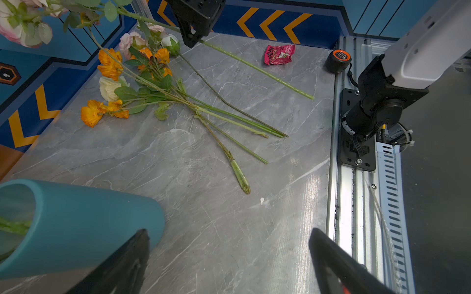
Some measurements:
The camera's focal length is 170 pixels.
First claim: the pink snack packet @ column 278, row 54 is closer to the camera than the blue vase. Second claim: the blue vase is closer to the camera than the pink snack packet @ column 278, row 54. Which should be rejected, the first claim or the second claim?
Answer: the first claim
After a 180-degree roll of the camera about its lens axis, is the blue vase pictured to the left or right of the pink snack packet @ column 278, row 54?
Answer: right
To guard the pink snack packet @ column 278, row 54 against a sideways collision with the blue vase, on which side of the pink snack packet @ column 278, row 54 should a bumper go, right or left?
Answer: left
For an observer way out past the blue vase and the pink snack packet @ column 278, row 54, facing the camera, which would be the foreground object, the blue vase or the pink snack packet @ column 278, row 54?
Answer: the pink snack packet
